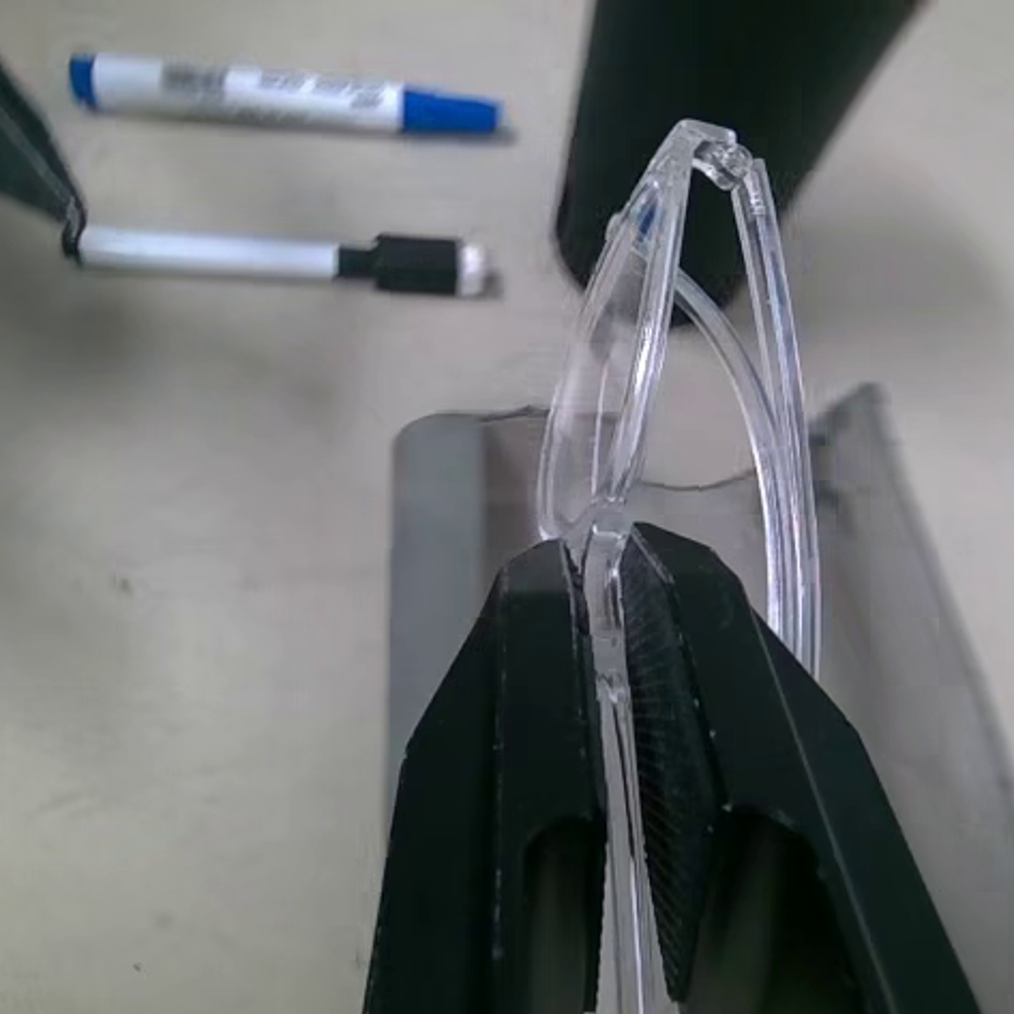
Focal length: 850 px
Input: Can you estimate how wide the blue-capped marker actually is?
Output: The blue-capped marker is approximately 1.6 cm in width.
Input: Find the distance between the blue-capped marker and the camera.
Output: The depth of the blue-capped marker is 25.1 cm.
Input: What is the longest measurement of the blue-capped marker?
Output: The length of the blue-capped marker is about 12.8 cm.
